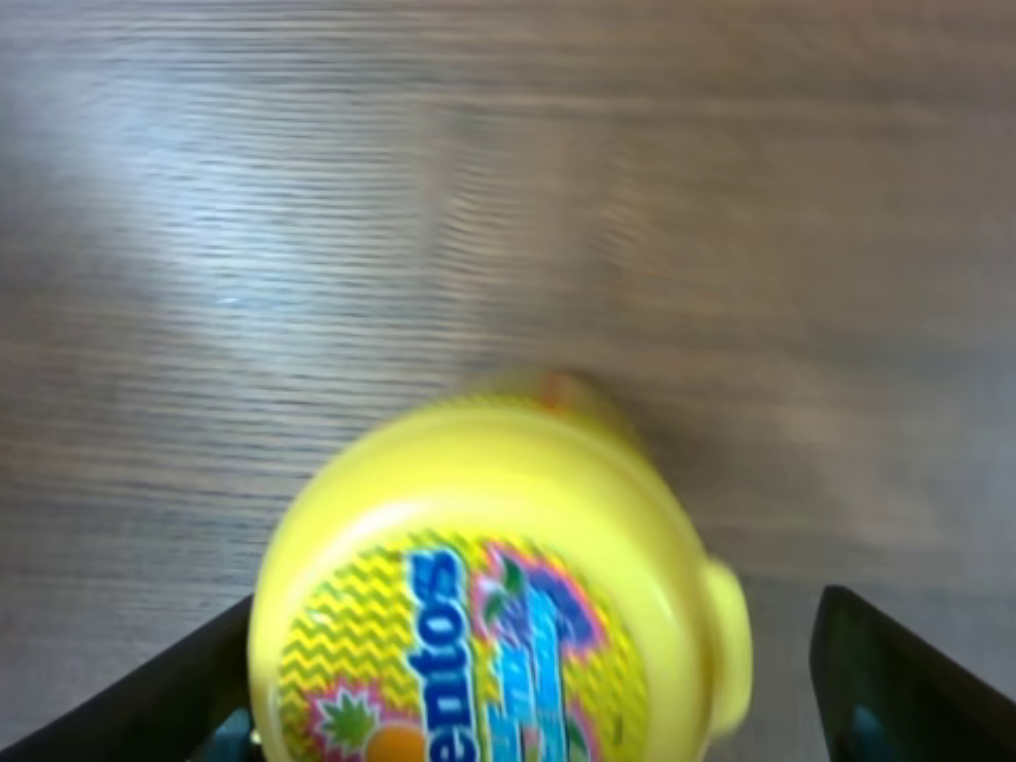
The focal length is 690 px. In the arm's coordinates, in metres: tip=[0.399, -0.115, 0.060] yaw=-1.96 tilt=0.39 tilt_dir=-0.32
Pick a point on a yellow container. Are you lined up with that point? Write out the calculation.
Yellow container: pixel (500, 612)
Where the gripper would land: (548, 625)
Error right in the image ≈ -0.003 m
Error up in the image ≈ 0.013 m
Image right, in the arm's axes = (cos(yaw), sin(yaw)) = (cos(-1.96), sin(-1.96)) = (-0.379, -0.925)
Image up, in the arm's axes = (-sin(yaw), cos(yaw)) = (0.925, -0.379)
Move = error right · image right + error up · image up = -0.003 · (-0.379, -0.925) + 0.013 · (0.925, -0.379) = (0.013, -0.002) m
Goal = tip + move = (0.399, -0.115) + (0.013, -0.002) = (0.412, -0.117) m
Length of the move = √(0.013² + (-0.002)²) = 0.013 m
Lined up (within 0.02 m)? 0.013 < 0.02, so yes
